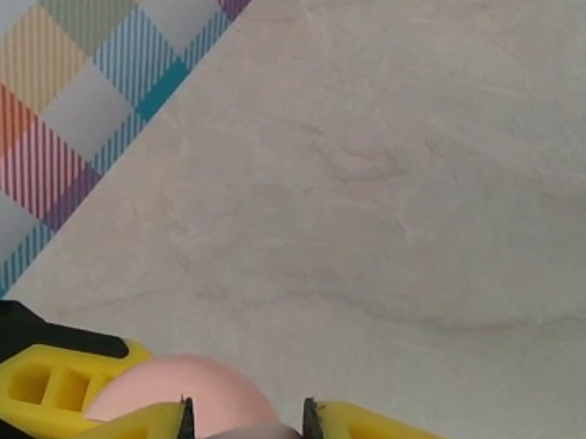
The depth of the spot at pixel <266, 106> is 24.9 in.
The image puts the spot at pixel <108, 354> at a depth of 6.5 in.
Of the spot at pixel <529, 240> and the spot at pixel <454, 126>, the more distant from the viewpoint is the spot at pixel <454, 126>.
